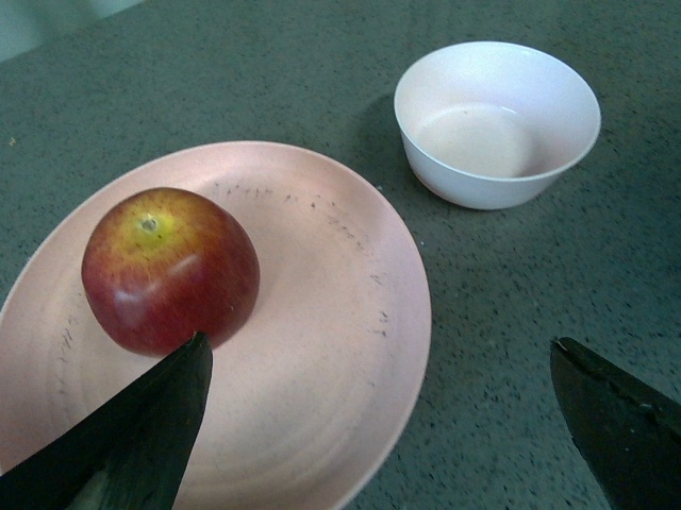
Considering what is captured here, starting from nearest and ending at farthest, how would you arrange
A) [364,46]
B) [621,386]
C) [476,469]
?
[621,386] < [476,469] < [364,46]

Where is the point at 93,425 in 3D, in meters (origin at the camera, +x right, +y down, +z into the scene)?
(-0.041, 0.027, 0.070)

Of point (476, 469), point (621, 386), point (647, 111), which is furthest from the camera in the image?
point (647, 111)

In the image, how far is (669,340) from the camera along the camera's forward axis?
21.6 centimetres

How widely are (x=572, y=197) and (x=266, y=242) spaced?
7.66 inches

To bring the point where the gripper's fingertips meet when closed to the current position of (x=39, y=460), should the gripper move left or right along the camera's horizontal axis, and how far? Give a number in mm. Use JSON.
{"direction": "left", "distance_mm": 54}

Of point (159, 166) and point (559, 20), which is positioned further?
point (559, 20)

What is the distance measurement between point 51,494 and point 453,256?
22.4 cm

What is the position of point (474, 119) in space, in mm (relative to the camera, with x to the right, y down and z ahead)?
(96, -101, 302)

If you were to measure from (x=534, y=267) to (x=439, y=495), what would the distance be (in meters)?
0.134

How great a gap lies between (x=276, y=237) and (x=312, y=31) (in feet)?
0.754

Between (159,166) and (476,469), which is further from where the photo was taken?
(159,166)

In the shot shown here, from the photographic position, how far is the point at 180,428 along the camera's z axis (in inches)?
3.37

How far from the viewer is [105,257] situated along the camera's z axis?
0.567 feet

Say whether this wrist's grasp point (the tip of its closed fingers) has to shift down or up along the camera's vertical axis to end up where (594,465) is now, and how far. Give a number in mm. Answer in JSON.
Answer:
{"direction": "down", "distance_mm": 21}

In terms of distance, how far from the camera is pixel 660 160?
10.90 inches

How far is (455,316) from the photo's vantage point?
0.231m

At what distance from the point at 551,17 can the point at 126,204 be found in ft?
1.263

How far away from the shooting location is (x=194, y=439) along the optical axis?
93 mm

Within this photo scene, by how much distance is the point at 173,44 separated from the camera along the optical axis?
391mm

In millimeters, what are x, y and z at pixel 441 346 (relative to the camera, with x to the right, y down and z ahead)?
(54, 45, 223)

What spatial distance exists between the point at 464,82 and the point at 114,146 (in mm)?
263

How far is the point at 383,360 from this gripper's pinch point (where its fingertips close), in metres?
0.117

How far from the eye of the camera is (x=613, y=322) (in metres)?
0.223

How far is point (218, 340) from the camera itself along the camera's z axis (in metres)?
0.202

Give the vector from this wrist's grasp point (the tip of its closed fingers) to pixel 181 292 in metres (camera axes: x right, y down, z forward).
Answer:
(-0.074, -0.009, 0.072)
